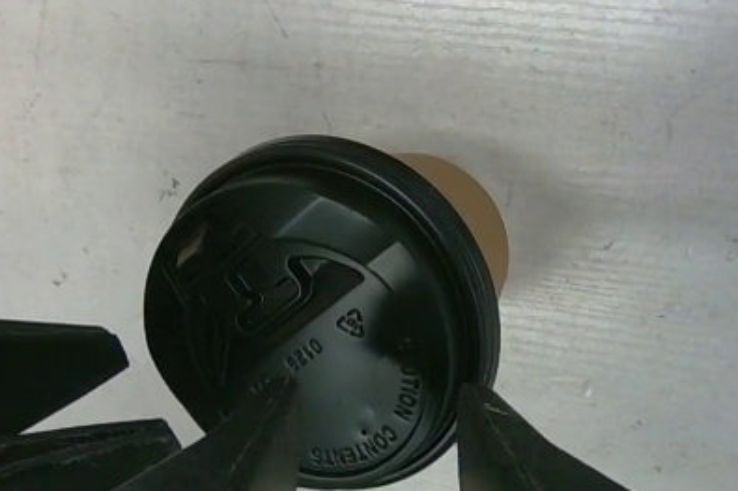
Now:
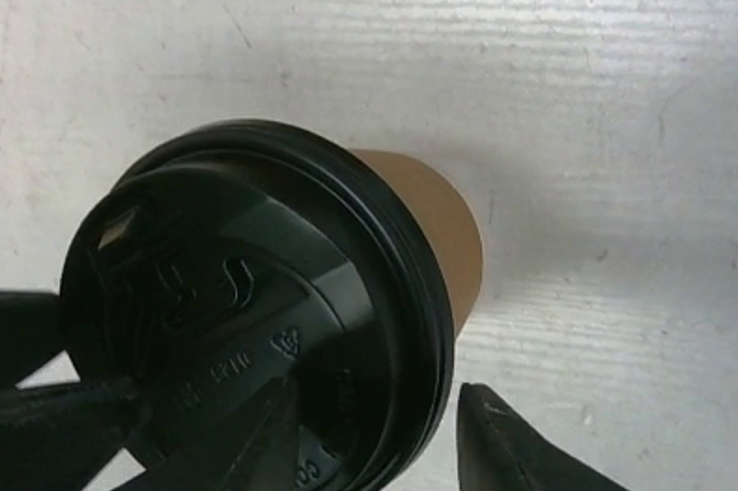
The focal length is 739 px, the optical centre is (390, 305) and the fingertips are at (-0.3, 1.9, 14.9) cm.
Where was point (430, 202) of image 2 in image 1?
[465, 199]
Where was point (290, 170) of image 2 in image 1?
[350, 179]
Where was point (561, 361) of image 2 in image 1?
[566, 339]
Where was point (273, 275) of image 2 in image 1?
[332, 269]
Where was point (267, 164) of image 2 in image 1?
[330, 168]
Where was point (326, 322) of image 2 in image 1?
[385, 303]
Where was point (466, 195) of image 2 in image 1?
[487, 186]
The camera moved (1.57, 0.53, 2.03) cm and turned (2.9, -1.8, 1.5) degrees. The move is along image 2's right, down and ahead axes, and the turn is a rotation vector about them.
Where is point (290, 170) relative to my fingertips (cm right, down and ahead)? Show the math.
Same point in image 1: (350, 179)
Lens distortion: small
With the camera's turn undone = (350, 179) rotated by (-2.9, 1.8, -1.5) degrees = (371, 218)
Shift in x = 371 - 290 = 81 px
Pixels from centre = 371 - 390 = -19 px
Depth = (focal length × move right - pixels from centre × move ahead) / shift = (739 × 1.57 - (-19) × 2.03) / 81 = (1160.23 - (-38.57)) / 81 = 1198.8 / 81 = 14.8 cm
Right of the camera = (x - centre x) × depth / focal length = (290 - 390) × 14.8 / 739 = -2.0 cm
Down from the camera = (y - centre y) × depth / focal length = (170 - 305) × 14.8 / 739 = -2.7 cm
Offset = (right, down, depth) - fingertips = (-2.0, -2.7, 14.8) - (-0.3, 1.9, 14.9) = (-1.7, -4.6, -0.1) cm
Between the fingers? no
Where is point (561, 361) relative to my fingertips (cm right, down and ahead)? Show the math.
Same point in image 1: (566, 339)
Lens distortion: small
With the camera's turn undone = (566, 339) rotated by (-2.9, 1.8, -1.5) degrees = (593, 372)
Shift in x = 593 - 561 = 32 px
Pixels from centre = 593 - 390 = 203 px
Depth = (focal length × move right - pixels from centre × move ahead) / shift = (739 × 1.57 - 203 × 2.03) / 32 = (1160.23 - 412.09) / 32 = 748.14 / 32 = 23.4 cm
Right of the camera = (x - centre x) × depth / focal length = (561 - 390) × 23.4 / 739 = 5.4 cm
Down from the camera = (y - centre y) × depth / focal length = (361 - 305) × 23.4 / 739 = 1.8 cm
Offset = (right, down, depth) - fingertips = (5.4, 1.8, 23.4) - (-0.3, 1.9, 14.9) = (5.7, -0.1, 8.5) cm
Between the fingers? no
